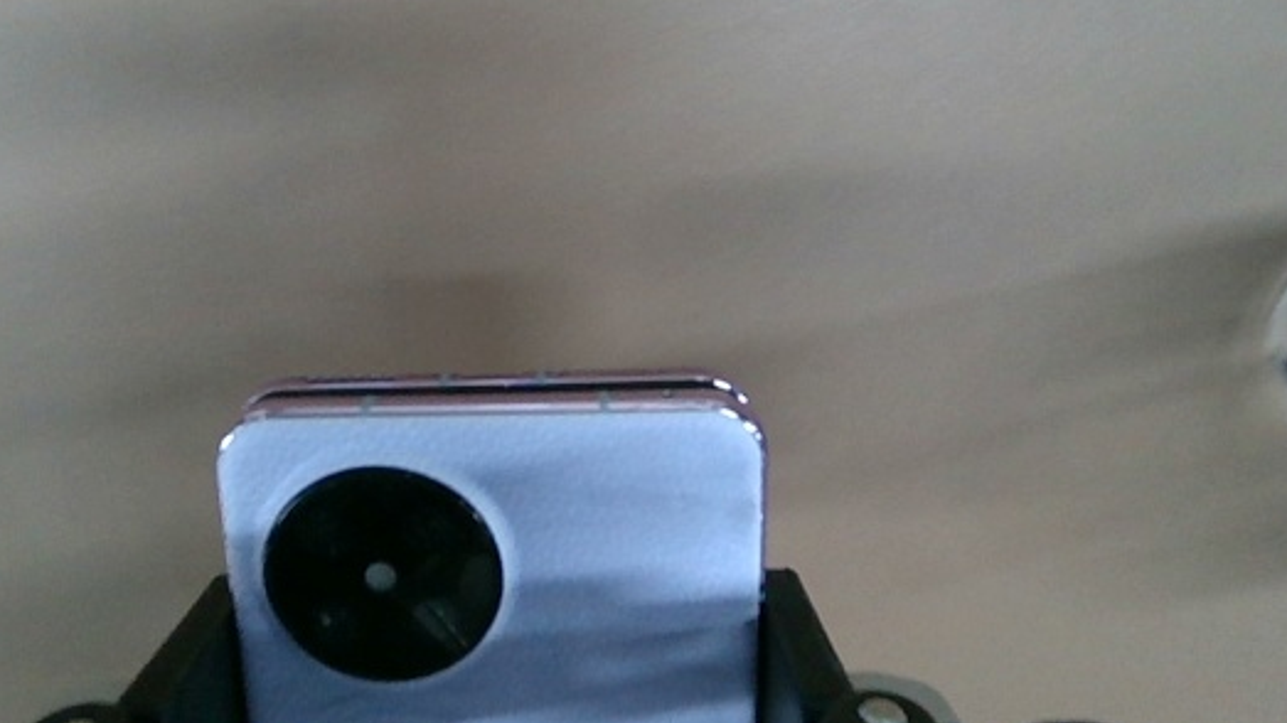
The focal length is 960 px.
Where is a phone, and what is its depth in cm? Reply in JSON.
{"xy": [495, 574], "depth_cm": 13.1}
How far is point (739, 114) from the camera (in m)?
0.216
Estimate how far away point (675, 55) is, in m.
0.213
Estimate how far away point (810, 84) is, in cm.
21.4
